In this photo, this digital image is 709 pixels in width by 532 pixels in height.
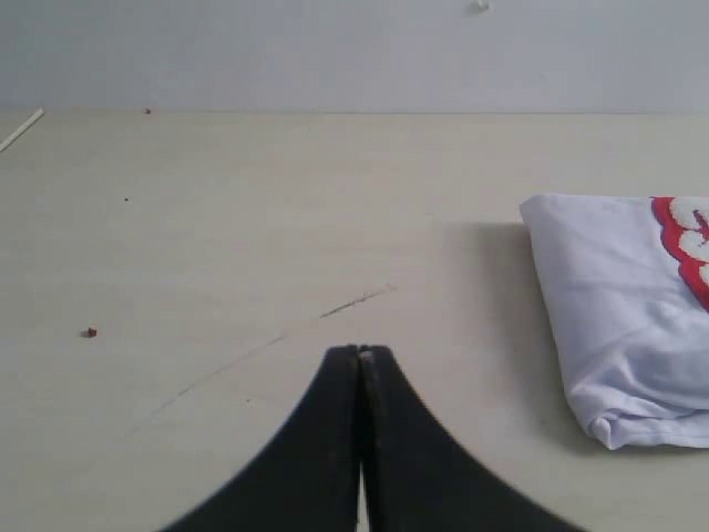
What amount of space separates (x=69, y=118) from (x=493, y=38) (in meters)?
0.498

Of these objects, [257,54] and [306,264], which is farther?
[257,54]

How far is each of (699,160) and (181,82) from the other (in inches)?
22.47

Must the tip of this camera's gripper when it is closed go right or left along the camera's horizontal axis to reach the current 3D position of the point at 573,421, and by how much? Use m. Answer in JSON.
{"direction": "right", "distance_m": 0.123}

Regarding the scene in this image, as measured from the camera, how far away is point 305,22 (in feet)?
1.964

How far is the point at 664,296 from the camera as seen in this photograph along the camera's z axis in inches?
13.32

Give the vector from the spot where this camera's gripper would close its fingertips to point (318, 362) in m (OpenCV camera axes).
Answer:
(-0.023, 0.045, 0.224)

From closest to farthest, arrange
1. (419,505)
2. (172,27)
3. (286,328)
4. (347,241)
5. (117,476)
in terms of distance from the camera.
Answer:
(419,505) → (117,476) → (286,328) → (347,241) → (172,27)

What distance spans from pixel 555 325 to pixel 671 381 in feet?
0.241

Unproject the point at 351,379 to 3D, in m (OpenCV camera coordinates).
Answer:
(0.000, 0.025, 0.099)

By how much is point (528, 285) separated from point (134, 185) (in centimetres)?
36.7

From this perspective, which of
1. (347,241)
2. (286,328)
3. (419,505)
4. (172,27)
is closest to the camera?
(419,505)

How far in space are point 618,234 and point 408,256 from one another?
15.1cm

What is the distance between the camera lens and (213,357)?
13.66 inches

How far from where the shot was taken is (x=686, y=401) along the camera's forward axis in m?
0.297

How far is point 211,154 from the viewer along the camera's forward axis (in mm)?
573

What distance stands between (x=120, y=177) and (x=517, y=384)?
41.0cm

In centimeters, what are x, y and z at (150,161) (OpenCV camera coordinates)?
(-20.7, -8.2, 56.0)

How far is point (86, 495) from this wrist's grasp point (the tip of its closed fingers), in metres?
0.224

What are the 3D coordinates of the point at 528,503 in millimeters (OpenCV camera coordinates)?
(20, 30, 63)

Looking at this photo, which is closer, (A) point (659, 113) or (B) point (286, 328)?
(B) point (286, 328)

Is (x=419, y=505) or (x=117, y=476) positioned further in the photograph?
(x=117, y=476)

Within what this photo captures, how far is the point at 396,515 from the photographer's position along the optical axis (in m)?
0.060

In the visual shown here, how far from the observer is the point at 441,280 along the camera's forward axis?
40.9cm

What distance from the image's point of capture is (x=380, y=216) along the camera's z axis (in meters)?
0.480

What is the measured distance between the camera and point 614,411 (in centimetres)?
29.4

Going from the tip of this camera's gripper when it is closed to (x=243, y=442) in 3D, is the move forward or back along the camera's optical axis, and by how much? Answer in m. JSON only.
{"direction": "forward", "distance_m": 0.178}
